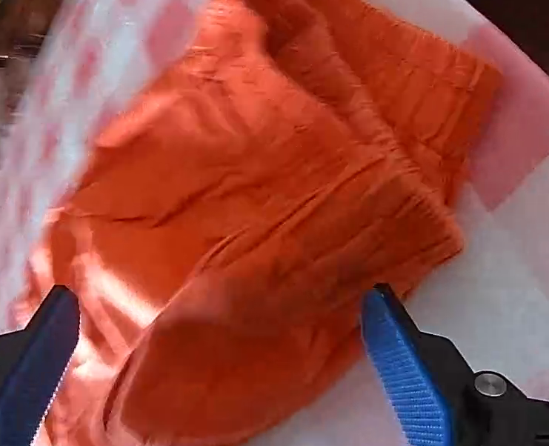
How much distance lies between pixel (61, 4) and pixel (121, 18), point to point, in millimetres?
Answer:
850 mm.
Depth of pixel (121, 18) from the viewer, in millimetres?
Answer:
388 mm.
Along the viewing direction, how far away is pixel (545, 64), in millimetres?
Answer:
658 mm.
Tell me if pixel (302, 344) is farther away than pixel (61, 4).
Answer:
No.
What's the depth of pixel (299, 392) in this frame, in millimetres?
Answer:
188 mm.
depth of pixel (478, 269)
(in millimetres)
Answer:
157 mm.
